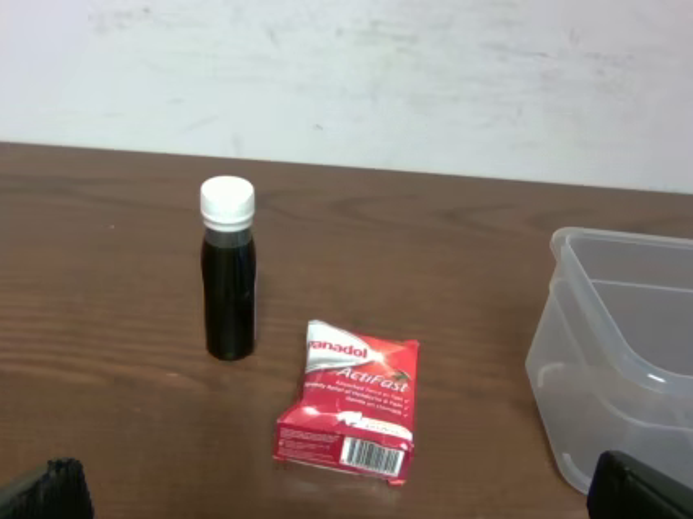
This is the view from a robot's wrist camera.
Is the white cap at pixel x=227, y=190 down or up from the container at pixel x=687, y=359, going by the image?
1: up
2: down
1

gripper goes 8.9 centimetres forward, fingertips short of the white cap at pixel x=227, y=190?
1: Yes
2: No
1

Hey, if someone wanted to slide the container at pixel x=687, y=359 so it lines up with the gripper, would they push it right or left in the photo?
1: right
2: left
2

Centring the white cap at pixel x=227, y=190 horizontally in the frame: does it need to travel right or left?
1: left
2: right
2

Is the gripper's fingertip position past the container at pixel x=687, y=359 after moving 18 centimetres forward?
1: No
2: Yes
1

